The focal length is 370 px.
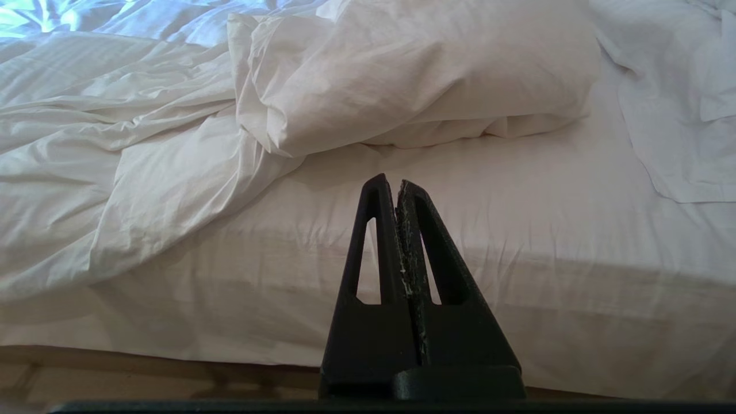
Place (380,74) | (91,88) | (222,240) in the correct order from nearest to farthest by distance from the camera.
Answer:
1. (380,74)
2. (222,240)
3. (91,88)

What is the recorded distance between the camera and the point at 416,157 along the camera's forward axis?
419 mm

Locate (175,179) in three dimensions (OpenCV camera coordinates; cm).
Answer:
(-19.8, -3.3, 38.7)

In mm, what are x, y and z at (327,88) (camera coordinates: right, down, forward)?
(-32, -99, 301)

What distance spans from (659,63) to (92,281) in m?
0.74

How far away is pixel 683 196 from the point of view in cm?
38.4

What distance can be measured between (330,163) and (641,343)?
37.6 centimetres

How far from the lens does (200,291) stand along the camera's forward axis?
0.42 m

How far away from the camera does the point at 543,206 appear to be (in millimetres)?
382

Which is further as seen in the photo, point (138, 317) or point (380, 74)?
point (138, 317)

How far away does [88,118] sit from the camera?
448 mm

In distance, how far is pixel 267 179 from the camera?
375 mm

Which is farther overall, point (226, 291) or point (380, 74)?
point (226, 291)

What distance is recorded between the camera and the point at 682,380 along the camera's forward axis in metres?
0.42

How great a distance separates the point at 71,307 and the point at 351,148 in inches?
15.53

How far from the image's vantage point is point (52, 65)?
559 mm

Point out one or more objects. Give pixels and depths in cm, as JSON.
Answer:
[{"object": "bare sheet", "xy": [517, 242], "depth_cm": 36.7}]

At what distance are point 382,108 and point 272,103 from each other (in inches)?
3.70
